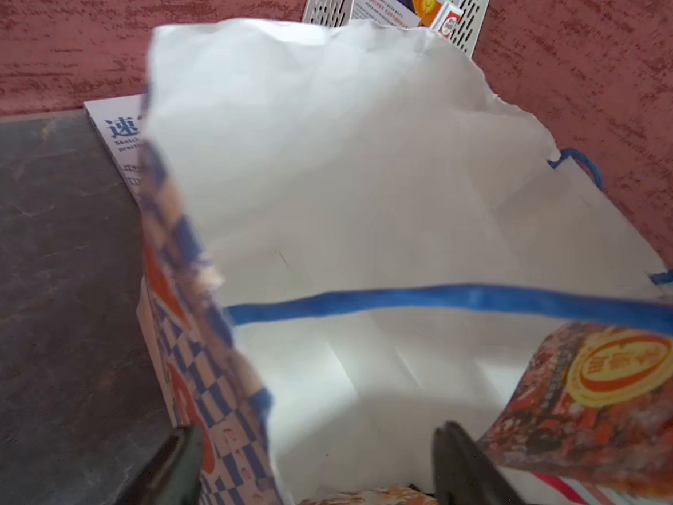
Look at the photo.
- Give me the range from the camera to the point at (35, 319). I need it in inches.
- about 13.4 in
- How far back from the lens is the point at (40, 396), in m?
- about 0.312 m
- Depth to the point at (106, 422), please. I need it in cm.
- about 31.9 cm
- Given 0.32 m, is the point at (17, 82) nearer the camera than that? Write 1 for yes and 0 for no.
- 0
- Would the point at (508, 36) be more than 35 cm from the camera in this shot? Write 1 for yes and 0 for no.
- 1
